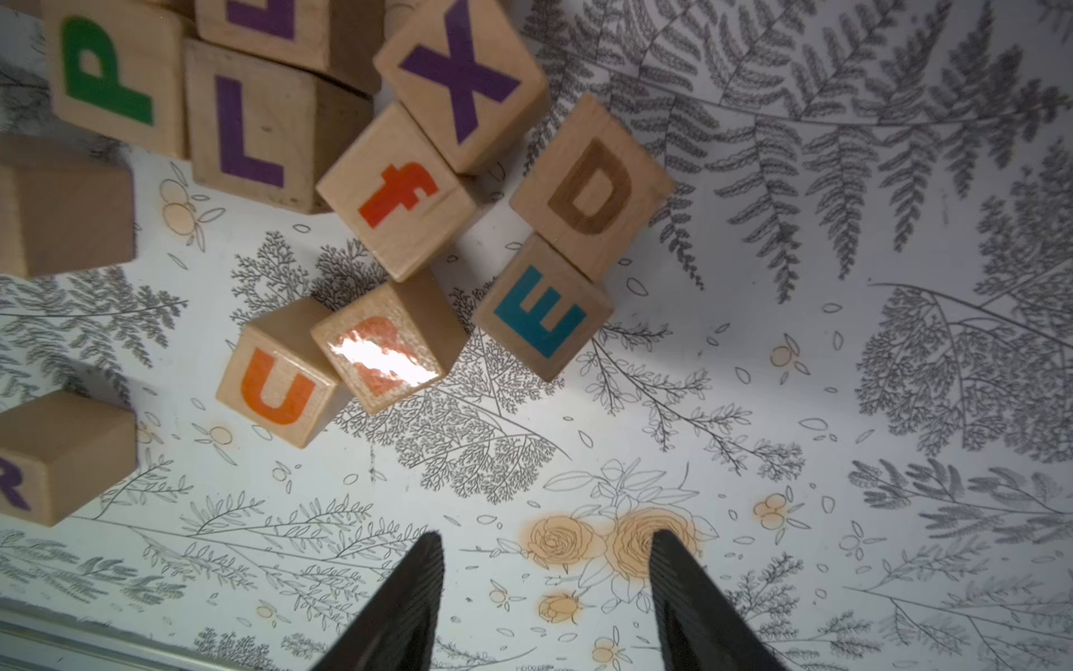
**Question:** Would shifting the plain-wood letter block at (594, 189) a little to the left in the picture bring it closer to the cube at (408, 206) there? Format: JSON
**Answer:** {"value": "yes"}

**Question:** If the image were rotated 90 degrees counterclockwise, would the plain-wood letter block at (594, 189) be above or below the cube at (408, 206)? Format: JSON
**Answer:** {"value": "above"}

